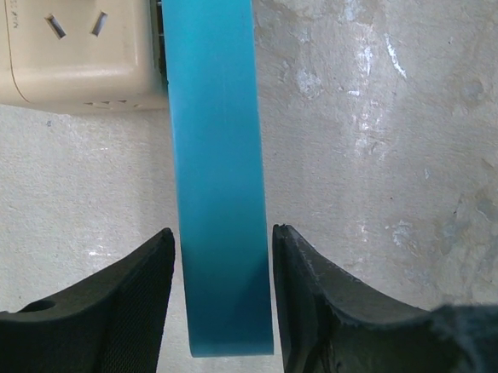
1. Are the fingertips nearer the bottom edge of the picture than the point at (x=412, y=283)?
no
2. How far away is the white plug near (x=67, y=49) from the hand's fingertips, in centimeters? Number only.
8.6
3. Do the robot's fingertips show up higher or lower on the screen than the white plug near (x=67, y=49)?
lower
